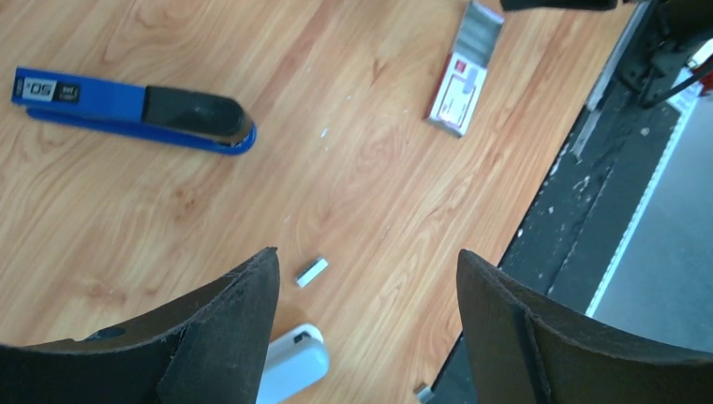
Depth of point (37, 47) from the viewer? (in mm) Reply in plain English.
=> In camera coordinates, point (37, 47) has a depth of 294 mm.
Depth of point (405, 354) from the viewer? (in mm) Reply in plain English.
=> In camera coordinates, point (405, 354) has a depth of 370 mm.
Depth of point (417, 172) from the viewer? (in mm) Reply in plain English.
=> In camera coordinates, point (417, 172) has a depth of 372 mm.
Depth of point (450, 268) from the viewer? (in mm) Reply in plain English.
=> In camera coordinates, point (450, 268) has a depth of 382 mm.
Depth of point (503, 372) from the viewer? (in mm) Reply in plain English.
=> In camera coordinates, point (503, 372) has a depth of 95 mm.
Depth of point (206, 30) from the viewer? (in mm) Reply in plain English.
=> In camera coordinates, point (206, 30) has a depth of 324 mm.
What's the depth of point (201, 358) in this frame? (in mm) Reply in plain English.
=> The distance from the camera to point (201, 358) is 80 mm.
